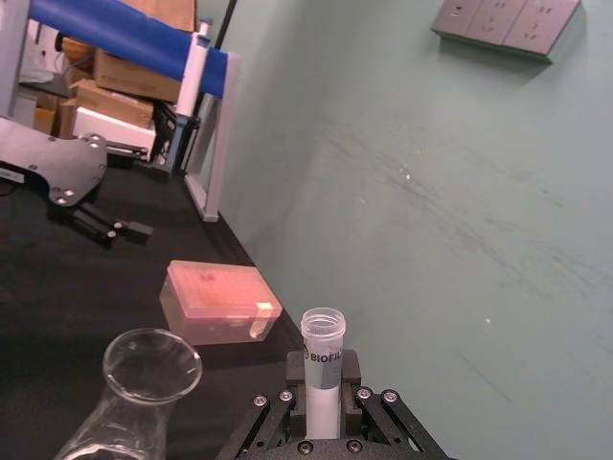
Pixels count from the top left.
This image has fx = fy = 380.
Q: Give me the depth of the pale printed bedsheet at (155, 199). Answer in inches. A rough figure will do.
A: Pale printed bedsheet not found
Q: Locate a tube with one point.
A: (323, 368)
